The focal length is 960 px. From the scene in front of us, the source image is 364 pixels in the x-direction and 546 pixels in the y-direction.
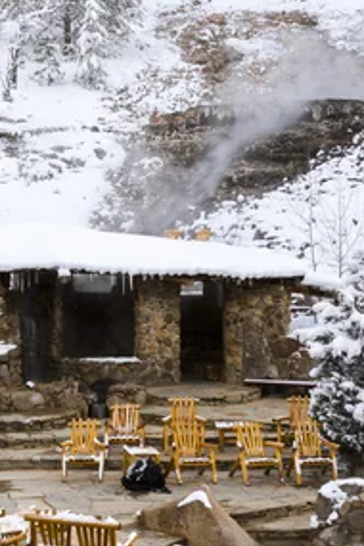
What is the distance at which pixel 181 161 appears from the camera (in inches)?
1112

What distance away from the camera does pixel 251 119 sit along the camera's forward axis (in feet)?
97.4

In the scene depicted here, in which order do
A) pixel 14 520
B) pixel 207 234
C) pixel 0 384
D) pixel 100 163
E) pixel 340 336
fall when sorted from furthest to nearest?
pixel 100 163
pixel 207 234
pixel 0 384
pixel 340 336
pixel 14 520

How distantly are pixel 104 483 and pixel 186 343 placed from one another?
9.91m

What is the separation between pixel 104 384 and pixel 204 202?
9146 mm

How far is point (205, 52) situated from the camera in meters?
32.8

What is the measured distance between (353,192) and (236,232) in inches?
137

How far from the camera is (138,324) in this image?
1951cm

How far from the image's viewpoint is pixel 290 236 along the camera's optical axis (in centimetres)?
2574

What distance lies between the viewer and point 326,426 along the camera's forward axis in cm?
1361

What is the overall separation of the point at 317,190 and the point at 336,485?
52.3 ft

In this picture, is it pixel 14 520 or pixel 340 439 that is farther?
pixel 340 439

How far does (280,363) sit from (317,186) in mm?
8196

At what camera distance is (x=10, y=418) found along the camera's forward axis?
645 inches

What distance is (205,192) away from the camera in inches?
1072

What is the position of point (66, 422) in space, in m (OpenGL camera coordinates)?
(-2.04, -2.64, -16.74)

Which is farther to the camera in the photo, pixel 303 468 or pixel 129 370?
pixel 129 370

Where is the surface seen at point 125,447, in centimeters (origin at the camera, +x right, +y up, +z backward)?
(-84, -258, -1407)

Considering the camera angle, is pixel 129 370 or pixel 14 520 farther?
pixel 129 370

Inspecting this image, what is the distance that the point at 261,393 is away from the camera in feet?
64.4

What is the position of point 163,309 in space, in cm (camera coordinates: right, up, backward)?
(-38, -74, -1950)

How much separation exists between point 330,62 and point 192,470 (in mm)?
20424

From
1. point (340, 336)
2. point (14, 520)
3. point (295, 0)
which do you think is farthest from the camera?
point (295, 0)
